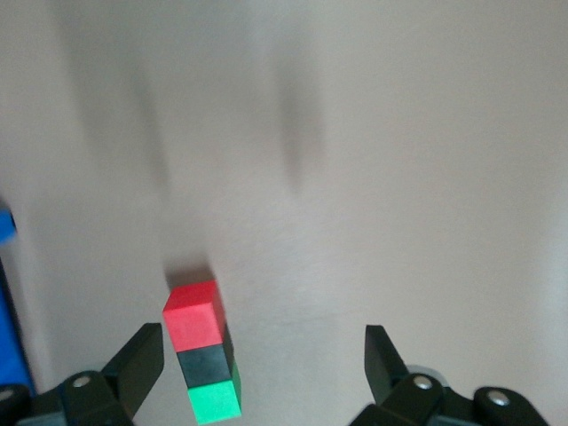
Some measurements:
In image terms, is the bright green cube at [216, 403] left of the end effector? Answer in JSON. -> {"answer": true}
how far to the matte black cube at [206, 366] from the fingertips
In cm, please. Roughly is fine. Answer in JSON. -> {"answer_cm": 9}
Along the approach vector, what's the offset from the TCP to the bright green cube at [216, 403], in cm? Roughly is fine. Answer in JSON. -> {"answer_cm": 7}
